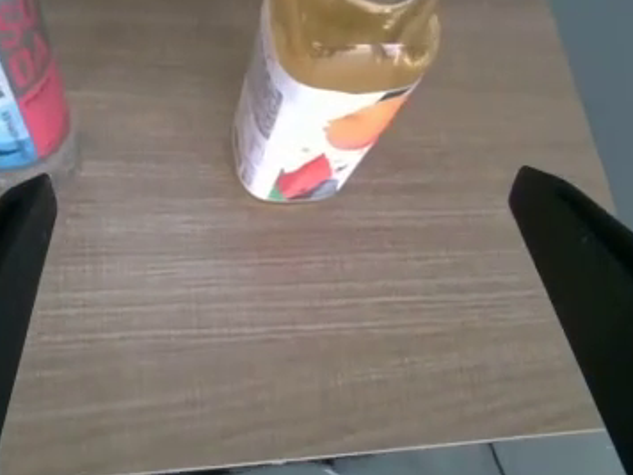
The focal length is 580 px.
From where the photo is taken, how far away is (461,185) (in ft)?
1.197

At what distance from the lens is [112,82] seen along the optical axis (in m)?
0.328

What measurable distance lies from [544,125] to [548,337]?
13.8 cm

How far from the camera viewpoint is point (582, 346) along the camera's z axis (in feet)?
0.350

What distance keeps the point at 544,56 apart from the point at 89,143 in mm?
306

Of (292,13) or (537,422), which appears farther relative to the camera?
(537,422)

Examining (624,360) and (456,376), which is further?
(456,376)

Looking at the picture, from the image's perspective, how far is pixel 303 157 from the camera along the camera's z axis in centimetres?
26.6

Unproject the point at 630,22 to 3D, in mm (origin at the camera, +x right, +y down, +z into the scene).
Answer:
(770, -537, 1554)

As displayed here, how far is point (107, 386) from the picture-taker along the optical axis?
0.278 m

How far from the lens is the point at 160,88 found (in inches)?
13.18

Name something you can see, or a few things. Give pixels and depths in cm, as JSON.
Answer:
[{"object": "yellow drink bottle", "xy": [344, 63], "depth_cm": 20.6}]

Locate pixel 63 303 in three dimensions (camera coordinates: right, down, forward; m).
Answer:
(-0.128, 0.033, 0.283)

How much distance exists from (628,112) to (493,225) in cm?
129.6

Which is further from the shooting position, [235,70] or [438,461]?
[438,461]

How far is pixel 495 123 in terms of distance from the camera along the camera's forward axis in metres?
0.387

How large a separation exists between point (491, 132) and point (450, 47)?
0.065 m

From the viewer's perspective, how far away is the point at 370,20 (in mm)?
197
